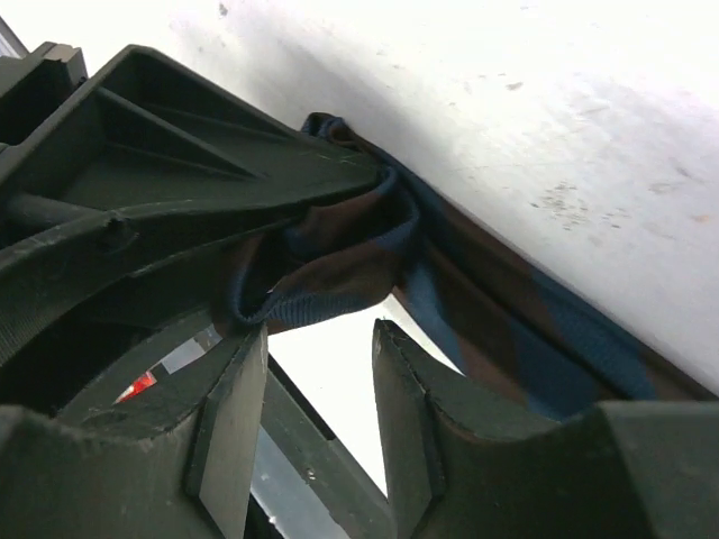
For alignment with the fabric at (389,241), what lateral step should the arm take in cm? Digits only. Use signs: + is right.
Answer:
2.1
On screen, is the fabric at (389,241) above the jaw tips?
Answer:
yes
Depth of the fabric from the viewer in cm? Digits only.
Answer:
14.4
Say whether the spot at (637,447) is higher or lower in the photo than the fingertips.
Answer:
lower
